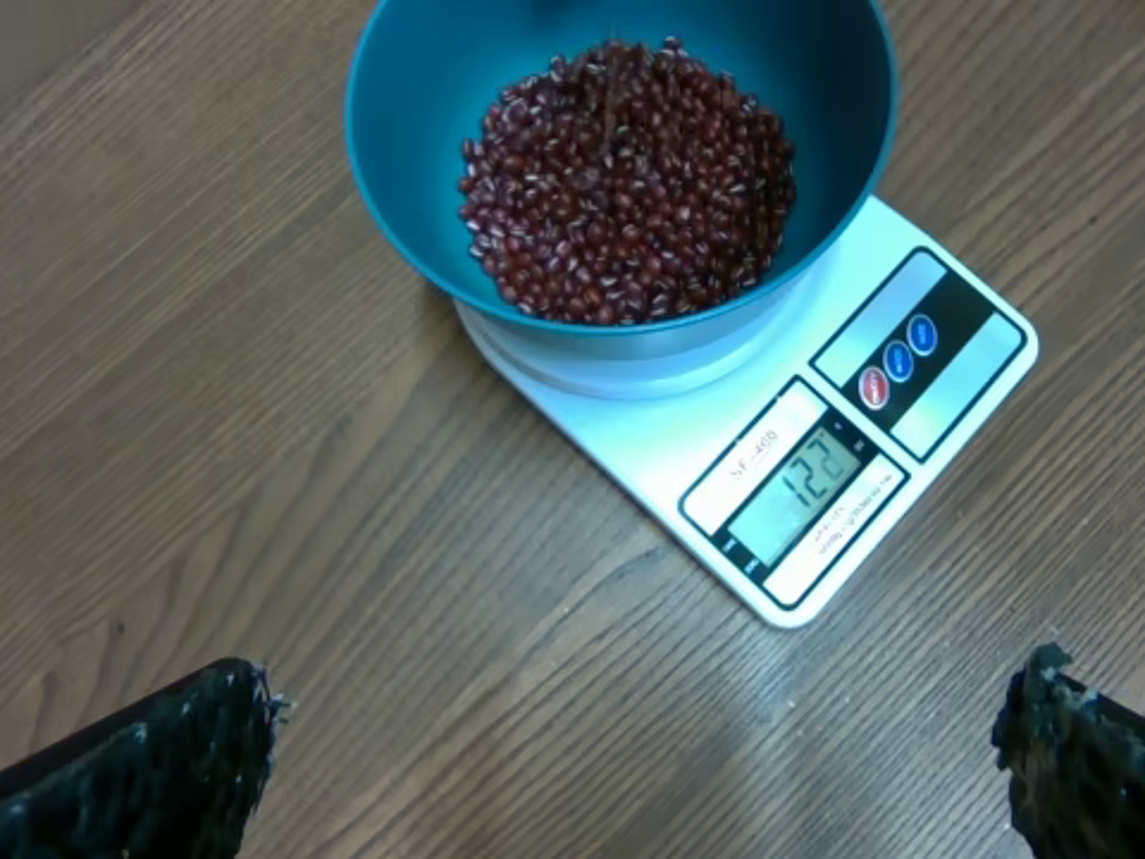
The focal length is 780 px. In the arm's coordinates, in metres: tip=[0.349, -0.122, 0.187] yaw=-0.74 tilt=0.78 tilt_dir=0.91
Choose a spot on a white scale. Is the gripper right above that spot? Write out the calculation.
White scale: at (836, 480)
Where the gripper would land: (683, 693)
Error right in the image ≈ 0.056 m
Error up in the image ≈ 0.074 m
Image right, in the arm's axes = (cos(yaw), sin(yaw)) = (cos(-0.74), sin(-0.74)) = (0.738, -0.674)
Image up, in the arm's axes = (-sin(yaw), cos(yaw)) = (0.674, 0.738)
Move = error right * image right + error up * image up = 0.056 * (0.738, -0.674) + 0.074 * (0.674, 0.738) = (0.091, 0.017) m
Goal = tip + move = (0.349, -0.122) + (0.091, 0.017) = (0.440, -0.105) m
Distance to move = sqrt(0.091^2 + 0.017^2) = 0.093 m
Lined up (within 0.02 m)? 0.093 >= 0.02, so no
